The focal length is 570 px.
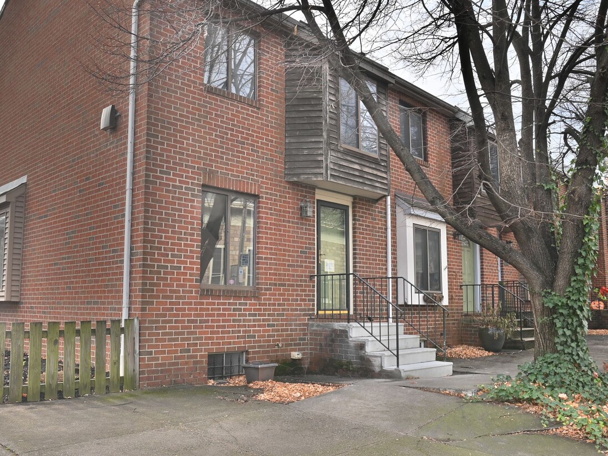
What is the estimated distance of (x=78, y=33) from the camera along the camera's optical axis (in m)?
10.3

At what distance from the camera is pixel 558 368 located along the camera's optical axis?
22.7 ft

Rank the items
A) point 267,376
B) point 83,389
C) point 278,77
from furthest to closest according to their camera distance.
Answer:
1. point 278,77
2. point 267,376
3. point 83,389

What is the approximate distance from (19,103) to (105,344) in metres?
7.24

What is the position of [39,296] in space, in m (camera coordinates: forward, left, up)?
(10.38, 4.87, -1.26)

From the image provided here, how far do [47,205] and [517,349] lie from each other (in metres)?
10.7

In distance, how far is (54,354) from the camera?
22.1ft

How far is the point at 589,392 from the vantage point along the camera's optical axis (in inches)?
263

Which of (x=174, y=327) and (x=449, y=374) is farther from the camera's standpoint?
(x=449, y=374)

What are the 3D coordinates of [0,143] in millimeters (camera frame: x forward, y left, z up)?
(12821, 6914, 1925)

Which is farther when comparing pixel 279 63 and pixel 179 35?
pixel 279 63

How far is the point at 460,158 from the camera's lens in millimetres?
14743

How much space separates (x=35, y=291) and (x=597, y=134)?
970 centimetres

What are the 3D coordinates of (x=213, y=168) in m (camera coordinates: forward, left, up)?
(8.99, 1.44, 0.94)

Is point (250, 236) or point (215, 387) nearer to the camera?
point (215, 387)

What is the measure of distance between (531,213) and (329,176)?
3.89 metres

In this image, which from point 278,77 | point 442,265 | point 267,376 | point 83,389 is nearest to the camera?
point 83,389

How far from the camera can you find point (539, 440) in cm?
543

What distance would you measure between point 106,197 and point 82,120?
1.86 m

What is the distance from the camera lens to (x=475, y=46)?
7870mm

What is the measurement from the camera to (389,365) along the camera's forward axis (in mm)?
9011

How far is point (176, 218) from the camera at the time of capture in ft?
27.4

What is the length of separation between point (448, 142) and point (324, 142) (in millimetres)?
5718
